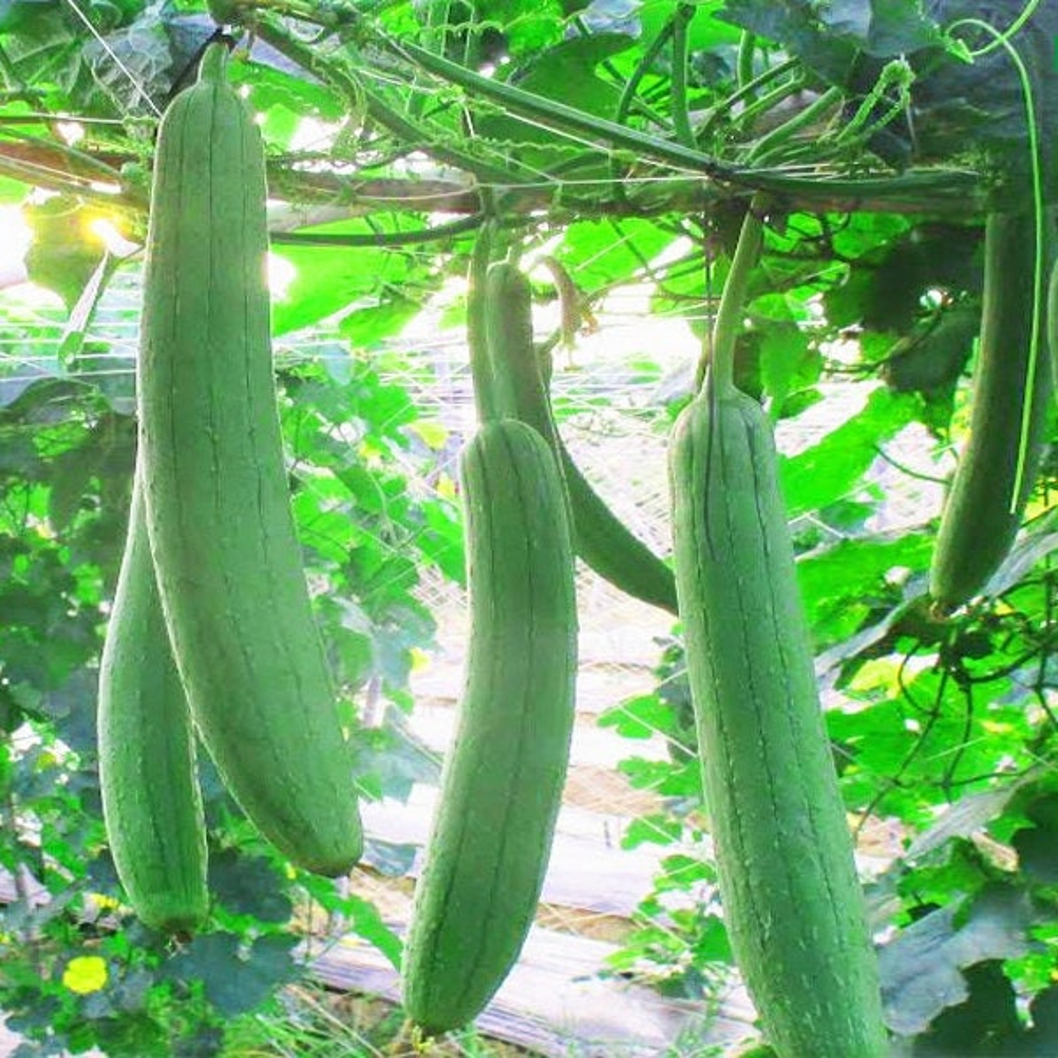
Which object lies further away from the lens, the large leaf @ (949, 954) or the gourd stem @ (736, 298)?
The large leaf
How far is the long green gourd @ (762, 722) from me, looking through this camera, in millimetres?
986 millimetres
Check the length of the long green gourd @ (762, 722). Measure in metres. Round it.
0.37 metres
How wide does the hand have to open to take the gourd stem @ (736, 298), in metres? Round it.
0.01 metres
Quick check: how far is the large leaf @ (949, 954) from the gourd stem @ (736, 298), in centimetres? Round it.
48 centimetres
